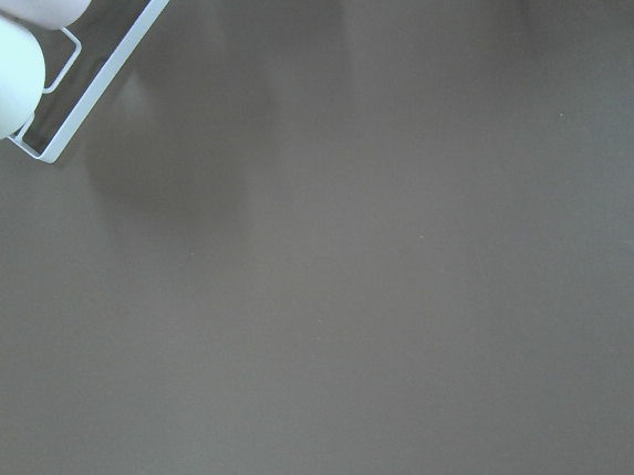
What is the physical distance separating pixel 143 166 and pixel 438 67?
210 mm

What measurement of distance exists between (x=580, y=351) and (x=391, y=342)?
0.368 ft

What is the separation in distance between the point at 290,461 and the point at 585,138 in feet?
0.896

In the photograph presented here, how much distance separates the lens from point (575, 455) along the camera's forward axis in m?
0.298

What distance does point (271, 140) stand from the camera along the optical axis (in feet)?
1.136

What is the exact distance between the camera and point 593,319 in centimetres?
30.4

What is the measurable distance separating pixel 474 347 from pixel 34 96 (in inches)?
11.63

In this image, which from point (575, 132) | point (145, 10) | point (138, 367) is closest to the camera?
point (575, 132)

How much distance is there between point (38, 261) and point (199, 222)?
120 mm

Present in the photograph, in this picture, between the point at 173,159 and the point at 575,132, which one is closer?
the point at 575,132

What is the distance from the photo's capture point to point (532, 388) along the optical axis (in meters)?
0.306

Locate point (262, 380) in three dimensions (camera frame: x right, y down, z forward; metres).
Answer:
(-0.035, 0.092, 0.331)

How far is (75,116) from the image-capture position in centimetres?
36.6

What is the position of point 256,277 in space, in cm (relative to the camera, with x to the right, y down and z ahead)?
(-4.0, 2.7, 33.8)

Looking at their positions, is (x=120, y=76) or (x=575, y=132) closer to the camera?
(x=575, y=132)

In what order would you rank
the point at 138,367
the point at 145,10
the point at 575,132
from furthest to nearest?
the point at 145,10 → the point at 138,367 → the point at 575,132

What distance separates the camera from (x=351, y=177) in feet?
1.101

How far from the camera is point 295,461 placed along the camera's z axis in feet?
1.059

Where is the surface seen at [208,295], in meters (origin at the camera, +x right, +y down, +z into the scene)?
(-0.072, 0.039, 0.342)

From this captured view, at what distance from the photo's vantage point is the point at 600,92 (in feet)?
1.039

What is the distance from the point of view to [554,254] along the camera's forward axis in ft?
1.022

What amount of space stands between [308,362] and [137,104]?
0.214 meters

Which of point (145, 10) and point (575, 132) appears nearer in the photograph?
point (575, 132)
